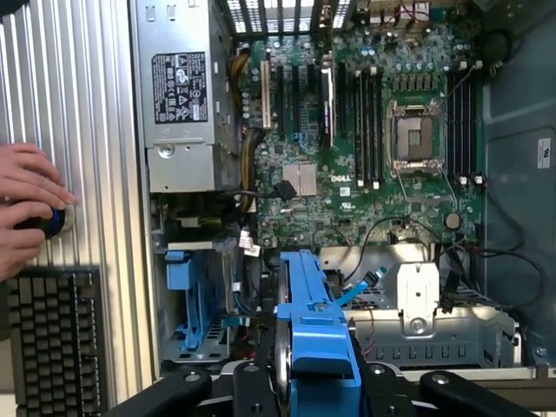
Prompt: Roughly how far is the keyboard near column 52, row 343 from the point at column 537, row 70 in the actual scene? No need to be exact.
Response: 27 in.

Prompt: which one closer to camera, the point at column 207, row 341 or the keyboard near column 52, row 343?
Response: The point at column 207, row 341.

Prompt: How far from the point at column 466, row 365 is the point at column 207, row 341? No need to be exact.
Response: 12 in.

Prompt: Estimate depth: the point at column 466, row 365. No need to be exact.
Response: 16 in.

